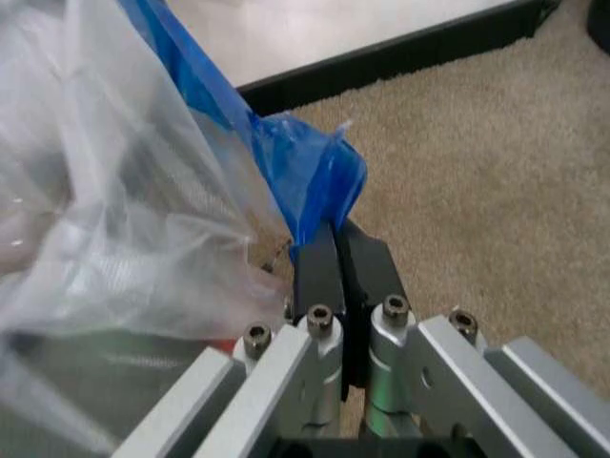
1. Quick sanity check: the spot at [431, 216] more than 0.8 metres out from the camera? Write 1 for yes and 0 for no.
0
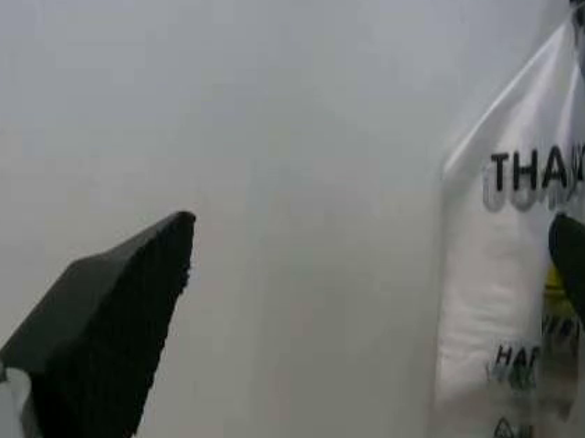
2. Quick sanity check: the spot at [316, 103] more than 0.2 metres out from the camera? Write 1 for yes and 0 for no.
1
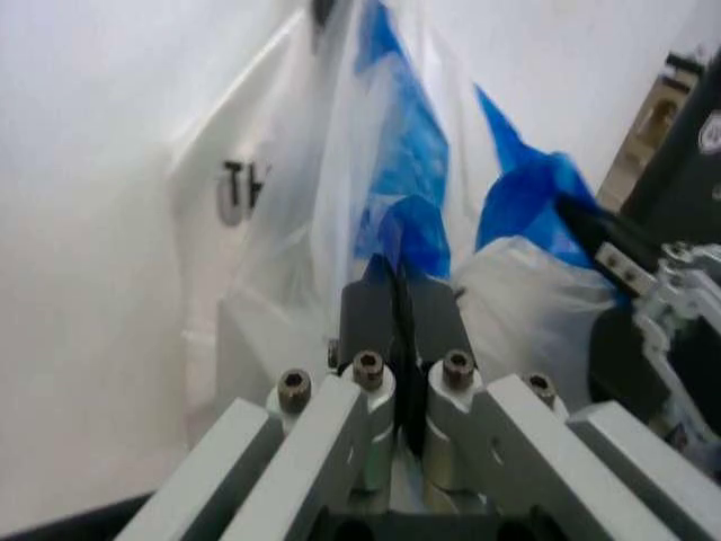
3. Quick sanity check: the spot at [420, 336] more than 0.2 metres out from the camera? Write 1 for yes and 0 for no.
0
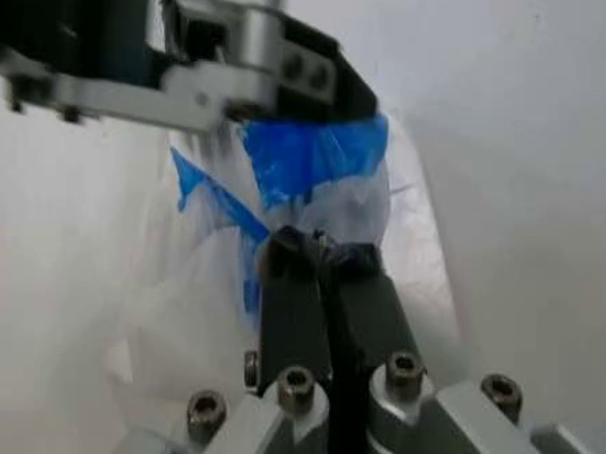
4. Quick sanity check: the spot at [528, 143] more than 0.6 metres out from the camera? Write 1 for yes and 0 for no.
0
